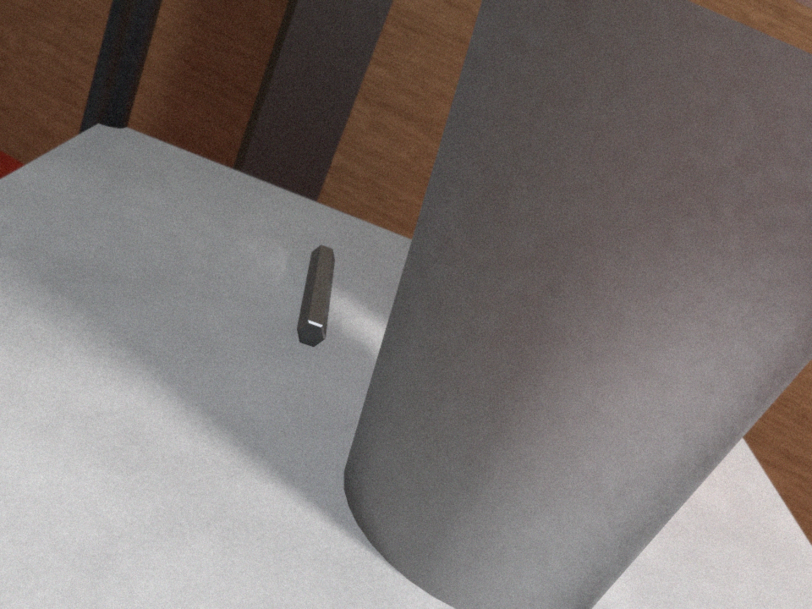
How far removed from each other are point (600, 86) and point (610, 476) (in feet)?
0.198

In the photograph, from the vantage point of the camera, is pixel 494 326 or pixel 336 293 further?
pixel 336 293

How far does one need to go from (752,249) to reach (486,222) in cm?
3.7

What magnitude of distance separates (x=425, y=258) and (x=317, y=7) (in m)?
2.194

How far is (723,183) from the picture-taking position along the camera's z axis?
0.358ft

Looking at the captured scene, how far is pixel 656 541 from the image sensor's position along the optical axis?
0.651 ft

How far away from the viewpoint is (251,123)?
95.88 inches

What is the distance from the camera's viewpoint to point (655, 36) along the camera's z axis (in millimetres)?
106

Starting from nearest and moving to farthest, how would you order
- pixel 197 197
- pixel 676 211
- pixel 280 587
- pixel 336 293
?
1. pixel 676 211
2. pixel 280 587
3. pixel 336 293
4. pixel 197 197

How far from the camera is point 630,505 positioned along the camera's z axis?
13.9cm

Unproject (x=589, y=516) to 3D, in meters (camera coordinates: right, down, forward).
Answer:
(0.030, 0.034, 0.138)

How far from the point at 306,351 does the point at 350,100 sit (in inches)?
85.76

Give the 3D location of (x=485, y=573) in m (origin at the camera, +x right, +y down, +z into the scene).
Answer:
(0.014, 0.046, 0.146)

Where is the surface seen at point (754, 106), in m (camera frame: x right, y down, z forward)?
(0.043, -0.024, 0.104)

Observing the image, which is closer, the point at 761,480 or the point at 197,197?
the point at 761,480

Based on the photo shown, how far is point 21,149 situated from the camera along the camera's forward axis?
10.967ft

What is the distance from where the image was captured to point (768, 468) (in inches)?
102.62

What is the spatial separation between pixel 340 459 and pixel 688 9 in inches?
4.39

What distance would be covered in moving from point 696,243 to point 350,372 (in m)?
0.115

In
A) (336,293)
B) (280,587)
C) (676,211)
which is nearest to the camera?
(676,211)

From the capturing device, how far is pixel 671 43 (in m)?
0.105

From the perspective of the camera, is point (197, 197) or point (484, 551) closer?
point (484, 551)

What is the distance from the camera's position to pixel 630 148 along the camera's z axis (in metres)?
0.112
